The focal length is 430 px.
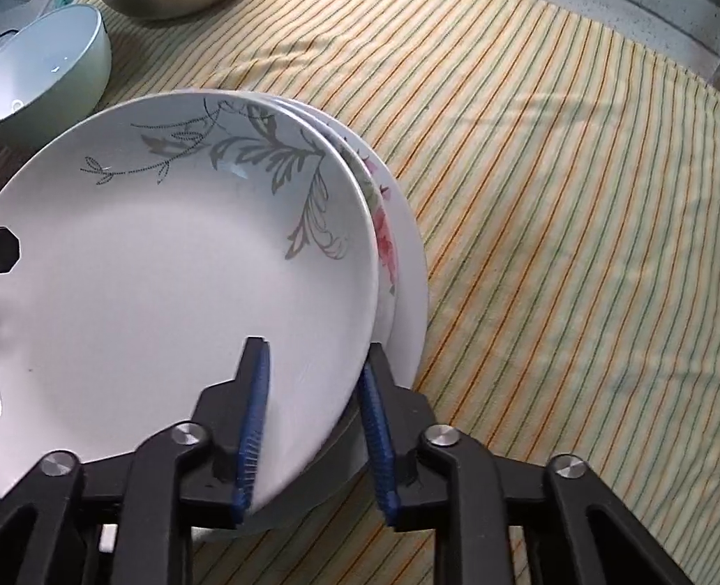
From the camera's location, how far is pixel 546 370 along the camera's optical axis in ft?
0.564

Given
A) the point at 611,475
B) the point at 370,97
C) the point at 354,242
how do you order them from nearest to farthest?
the point at 354,242
the point at 611,475
the point at 370,97

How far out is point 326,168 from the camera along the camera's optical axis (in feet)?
0.467

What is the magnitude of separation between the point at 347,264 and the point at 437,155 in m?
0.102

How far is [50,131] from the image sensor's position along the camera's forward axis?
0.613ft

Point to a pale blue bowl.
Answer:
[52, 75]

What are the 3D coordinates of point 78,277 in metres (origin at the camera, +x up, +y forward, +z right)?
(0.004, 0.156, -0.120)

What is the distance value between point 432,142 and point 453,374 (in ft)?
0.374

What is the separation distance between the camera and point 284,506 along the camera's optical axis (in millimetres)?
129

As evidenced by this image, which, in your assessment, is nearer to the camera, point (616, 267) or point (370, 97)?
point (616, 267)

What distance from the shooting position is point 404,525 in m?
0.071

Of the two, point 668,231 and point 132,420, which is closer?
point 132,420

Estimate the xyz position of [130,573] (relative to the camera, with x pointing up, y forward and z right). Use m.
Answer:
(-0.038, 0.042, -0.028)

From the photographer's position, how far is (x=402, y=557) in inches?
5.94

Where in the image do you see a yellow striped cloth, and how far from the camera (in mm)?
(583, 220), 191 mm

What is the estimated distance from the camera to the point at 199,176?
165 mm

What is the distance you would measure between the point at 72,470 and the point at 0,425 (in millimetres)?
116

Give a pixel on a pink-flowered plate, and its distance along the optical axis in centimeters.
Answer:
[406, 249], 15.7 centimeters

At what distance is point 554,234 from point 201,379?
0.165 metres

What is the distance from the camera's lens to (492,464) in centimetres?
7.4
